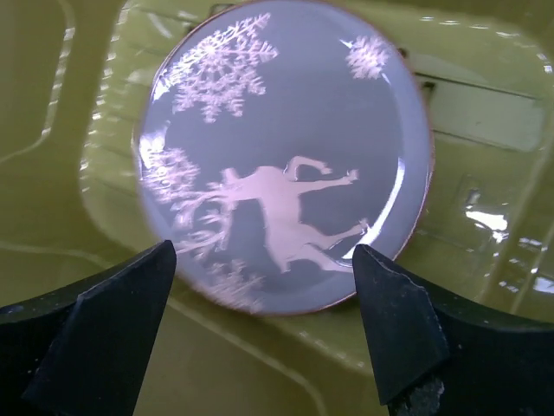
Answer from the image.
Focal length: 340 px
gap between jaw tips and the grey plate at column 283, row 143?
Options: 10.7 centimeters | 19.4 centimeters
10.7 centimeters
